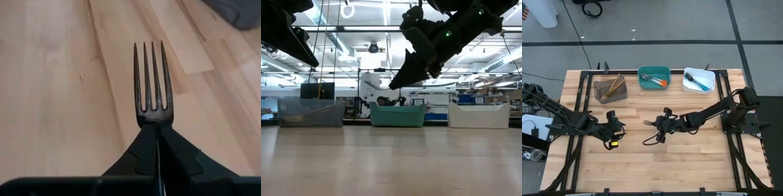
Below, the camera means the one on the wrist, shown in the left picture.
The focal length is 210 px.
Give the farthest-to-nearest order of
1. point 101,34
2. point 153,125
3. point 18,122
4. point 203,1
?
point 203,1 > point 101,34 > point 18,122 > point 153,125

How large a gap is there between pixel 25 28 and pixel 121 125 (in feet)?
0.637

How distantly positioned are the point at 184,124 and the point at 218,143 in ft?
0.124

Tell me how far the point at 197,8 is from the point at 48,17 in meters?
0.229

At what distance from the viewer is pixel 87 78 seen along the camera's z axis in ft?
0.796

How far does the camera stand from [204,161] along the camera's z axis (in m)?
0.067

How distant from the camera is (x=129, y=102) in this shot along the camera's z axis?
0.227 metres

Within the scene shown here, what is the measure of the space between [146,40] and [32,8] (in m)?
0.176

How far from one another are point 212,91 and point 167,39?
98mm

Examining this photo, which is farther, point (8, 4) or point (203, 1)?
point (203, 1)

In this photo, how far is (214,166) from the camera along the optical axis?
63 millimetres

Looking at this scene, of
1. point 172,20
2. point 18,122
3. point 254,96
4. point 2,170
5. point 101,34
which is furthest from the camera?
point 172,20

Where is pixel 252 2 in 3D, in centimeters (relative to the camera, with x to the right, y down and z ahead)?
(16.2, -12.6, 26.5)

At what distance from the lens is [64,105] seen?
22.2 centimetres

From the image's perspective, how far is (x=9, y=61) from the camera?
252 mm

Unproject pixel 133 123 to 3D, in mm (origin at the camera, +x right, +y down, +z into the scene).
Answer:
(4, 27, 213)

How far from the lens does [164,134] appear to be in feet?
0.302

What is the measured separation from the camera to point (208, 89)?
0.241 m

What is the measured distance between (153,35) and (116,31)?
5.2 centimetres

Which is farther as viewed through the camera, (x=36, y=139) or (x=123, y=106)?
(x=123, y=106)

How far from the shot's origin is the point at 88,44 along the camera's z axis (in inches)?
10.74

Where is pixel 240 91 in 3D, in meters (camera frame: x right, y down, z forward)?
(0.131, -0.007, 0.241)
